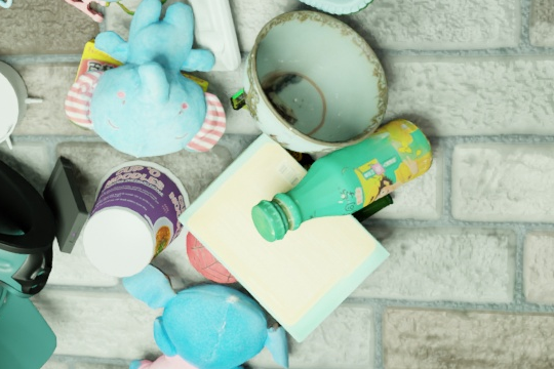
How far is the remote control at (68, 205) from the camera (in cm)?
112.2
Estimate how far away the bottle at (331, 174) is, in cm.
100.9
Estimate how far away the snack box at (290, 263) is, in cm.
105.9
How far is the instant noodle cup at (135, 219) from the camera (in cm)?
110.6
